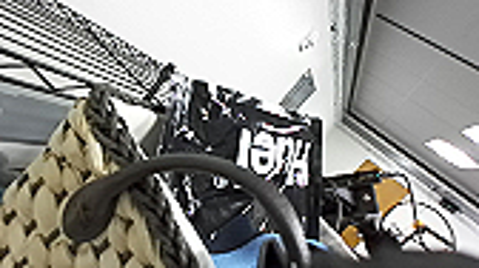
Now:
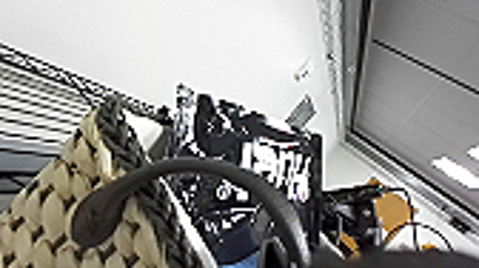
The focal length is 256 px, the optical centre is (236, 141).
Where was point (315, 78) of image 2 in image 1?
[317, 50]
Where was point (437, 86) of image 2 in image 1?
[439, 64]
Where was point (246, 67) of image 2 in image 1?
[251, 30]
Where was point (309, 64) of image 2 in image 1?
[312, 34]
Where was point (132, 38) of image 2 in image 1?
out of view
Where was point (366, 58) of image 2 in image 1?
[368, 33]
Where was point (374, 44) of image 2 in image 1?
[378, 18]
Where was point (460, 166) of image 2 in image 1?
[453, 146]
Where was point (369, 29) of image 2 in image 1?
[373, 3]
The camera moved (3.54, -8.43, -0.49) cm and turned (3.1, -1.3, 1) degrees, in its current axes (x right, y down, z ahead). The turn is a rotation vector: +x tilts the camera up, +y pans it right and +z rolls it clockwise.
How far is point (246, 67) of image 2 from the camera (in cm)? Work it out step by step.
Same point in image 1: (251, 30)
Lens distortion: small
Corrected for the turn = (251, 30) rotated by (-3.1, 1.3, -1) degrees = (255, 46)
Disparity in y = 46 - 67 = -21 px
Pixels from centre = 46 - 141 = -95 px
Depth = (focal length * move down - pixels from centre * move ahead) / disparity = (256 * (-8.43) - (-95) * (-0.49)) / (-21) = (-2158.08 - 46.55) / (-21) = -2204.63 / (-21) = 105.0 cm
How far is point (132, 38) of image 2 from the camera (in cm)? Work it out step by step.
Same point in image 1: out of view, so can't triangulate
Depth by eye: about 64.0 cm
